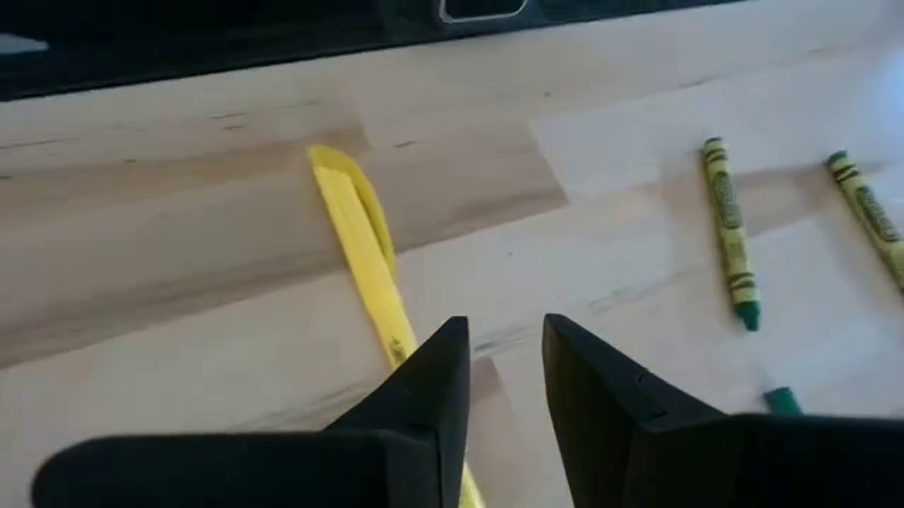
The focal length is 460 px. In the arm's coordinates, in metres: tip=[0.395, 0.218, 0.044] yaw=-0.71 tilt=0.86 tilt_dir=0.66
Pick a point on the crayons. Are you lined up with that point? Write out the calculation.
Crayons: at (730, 227)
Going straight down, the gripper lands at: (459, 376)
Offset right in the image ≈ 0.113 m
Offset up in the image ≈ 0.063 m
Image right, in the arm's axes = (cos(yaw), sin(yaw)) = (cos(-0.71), sin(-0.71)) = (0.758, -0.652)
Image up, in the arm's axes = (-sin(yaw), cos(yaw)) = (0.652, 0.758)
Move = offset right * image right + offset up * image up = 0.113 * (0.758, -0.652) + 0.063 * (0.652, 0.758) = (0.127, -0.026) m
Target = tip + move = (0.395, 0.218) + (0.127, -0.026) = (0.522, 0.192) m
Distance to move = sqrt(0.127^2 + (-0.026)^2) = 0.130 m
Lined up (within 0.02 m)? 0.130 >= 0.02, so no
